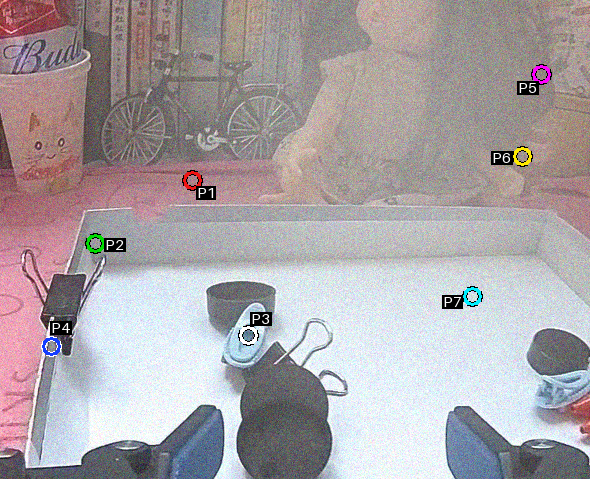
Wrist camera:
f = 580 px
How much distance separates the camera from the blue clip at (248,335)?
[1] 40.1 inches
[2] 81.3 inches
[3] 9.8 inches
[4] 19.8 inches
3
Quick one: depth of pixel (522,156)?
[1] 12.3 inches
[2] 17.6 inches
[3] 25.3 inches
2
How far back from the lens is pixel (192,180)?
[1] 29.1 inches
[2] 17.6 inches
2
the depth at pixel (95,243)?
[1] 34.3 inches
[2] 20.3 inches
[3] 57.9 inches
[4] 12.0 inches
4
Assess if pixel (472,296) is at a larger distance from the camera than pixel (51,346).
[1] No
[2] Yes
2
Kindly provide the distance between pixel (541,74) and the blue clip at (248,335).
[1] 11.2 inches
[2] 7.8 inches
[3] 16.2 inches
1
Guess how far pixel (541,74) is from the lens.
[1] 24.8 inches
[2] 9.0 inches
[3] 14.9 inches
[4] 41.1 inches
3
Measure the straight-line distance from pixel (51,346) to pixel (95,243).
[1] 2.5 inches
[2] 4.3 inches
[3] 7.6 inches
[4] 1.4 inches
2
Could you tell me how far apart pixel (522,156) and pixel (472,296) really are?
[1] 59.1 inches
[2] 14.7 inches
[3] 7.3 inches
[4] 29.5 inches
3
